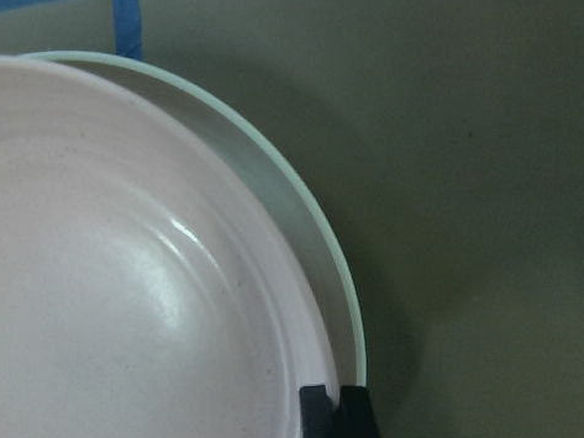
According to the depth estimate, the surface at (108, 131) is 0.172m from the camera.
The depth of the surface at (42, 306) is 0.187m.
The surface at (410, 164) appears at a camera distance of 0.191m.
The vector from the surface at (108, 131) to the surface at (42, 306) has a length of 0.063m.
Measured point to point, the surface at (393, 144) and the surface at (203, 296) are 0.080m apart.
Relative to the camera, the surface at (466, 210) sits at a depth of 0.189m.
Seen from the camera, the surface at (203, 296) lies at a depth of 0.178m.
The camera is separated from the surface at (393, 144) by 0.191m.
